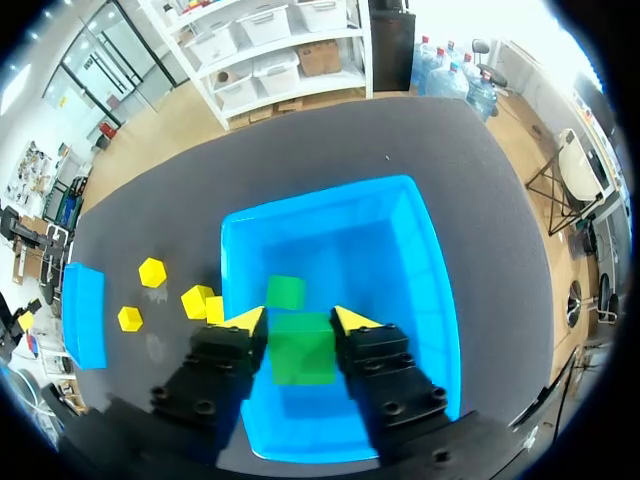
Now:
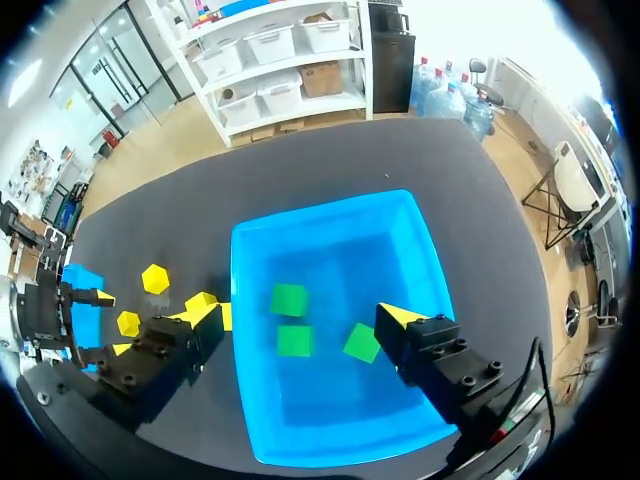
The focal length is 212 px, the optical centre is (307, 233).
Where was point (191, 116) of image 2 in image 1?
[187, 101]
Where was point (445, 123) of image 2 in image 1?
[448, 103]
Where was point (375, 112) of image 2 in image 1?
[375, 91]
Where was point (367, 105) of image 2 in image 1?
[367, 84]
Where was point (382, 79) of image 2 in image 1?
[382, 57]
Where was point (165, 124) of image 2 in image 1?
[161, 111]
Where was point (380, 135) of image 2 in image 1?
[380, 115]
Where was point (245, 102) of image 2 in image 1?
[241, 84]
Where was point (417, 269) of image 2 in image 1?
[419, 261]
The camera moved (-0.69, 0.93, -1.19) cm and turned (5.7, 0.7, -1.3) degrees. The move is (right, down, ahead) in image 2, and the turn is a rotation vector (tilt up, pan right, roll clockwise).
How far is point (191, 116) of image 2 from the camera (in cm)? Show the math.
Same point in image 1: (187, 101)
Lens distortion: too large to triangulate
Depth: about 202.6 cm
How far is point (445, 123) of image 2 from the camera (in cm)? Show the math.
Same point in image 1: (448, 103)
Lens distortion: too large to triangulate
Depth: about 29.6 cm
